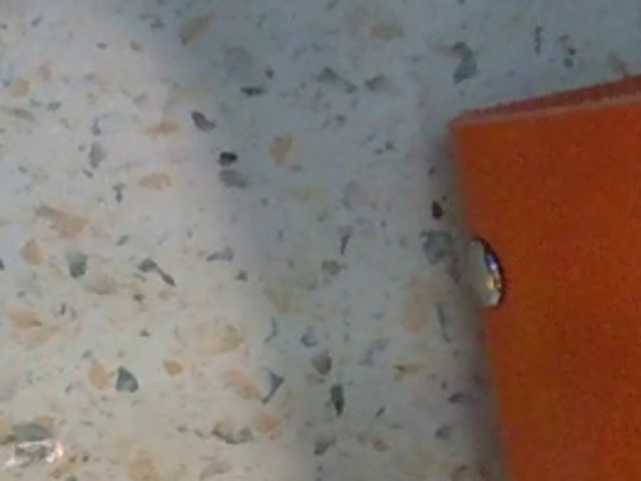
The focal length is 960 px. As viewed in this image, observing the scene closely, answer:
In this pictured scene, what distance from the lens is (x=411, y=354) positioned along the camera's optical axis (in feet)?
0.315

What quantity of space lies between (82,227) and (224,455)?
0.088ft

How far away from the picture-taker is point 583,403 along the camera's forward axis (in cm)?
8.3

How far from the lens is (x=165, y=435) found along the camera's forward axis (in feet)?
0.310

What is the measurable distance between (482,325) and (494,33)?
0.094ft

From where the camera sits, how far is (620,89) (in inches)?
3.56

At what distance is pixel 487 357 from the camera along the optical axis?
9.7cm

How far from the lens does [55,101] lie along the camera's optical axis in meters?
0.088

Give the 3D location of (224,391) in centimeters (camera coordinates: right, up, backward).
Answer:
(-0.9, -1.5, -9.4)

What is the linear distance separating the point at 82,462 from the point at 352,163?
40 millimetres

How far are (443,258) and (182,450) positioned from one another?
32 millimetres

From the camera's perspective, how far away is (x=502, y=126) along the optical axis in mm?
81

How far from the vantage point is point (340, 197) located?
9.2cm

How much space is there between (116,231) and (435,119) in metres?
0.032

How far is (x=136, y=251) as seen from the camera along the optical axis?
9.1 centimetres

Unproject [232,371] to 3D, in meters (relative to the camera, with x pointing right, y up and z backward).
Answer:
(-0.009, -0.013, -0.094)

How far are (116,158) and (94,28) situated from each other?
0.039 ft

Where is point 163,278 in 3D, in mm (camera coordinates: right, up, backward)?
(-15, -4, -92)
